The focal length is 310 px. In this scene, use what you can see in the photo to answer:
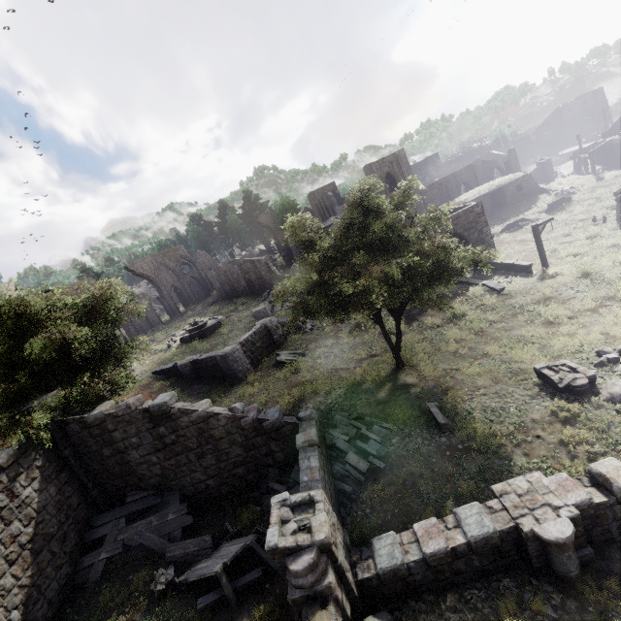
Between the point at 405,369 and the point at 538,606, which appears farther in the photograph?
the point at 405,369

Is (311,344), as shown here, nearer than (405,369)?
No

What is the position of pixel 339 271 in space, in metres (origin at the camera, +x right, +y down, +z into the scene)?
(1.22, -1.67, 13.18)

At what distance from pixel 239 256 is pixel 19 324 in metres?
65.0

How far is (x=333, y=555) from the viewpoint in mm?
6910

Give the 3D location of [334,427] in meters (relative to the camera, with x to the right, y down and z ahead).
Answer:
(1.03, 5.07, 13.46)

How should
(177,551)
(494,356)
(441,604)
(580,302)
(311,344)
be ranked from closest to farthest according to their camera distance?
1. (441,604)
2. (177,551)
3. (494,356)
4. (580,302)
5. (311,344)

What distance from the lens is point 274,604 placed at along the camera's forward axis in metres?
8.14

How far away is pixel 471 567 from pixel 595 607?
228 cm

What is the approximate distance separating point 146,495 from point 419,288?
47.2 feet

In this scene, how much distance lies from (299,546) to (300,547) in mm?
35

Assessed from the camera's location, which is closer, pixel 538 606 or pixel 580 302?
pixel 538 606

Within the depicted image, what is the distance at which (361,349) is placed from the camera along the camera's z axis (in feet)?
68.1

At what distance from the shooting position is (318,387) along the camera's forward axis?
17469 millimetres

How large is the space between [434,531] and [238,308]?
35.2 meters

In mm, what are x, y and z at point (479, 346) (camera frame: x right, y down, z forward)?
(9049, 1945, 16594)

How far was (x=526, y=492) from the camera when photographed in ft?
25.0

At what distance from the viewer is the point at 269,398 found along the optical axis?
18.7 m

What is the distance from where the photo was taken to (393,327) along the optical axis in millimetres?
21391

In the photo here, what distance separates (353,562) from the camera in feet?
25.7

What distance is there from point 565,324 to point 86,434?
2224cm

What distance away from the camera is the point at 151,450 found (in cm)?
1206

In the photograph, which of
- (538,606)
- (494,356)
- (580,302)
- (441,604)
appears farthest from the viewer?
(580,302)
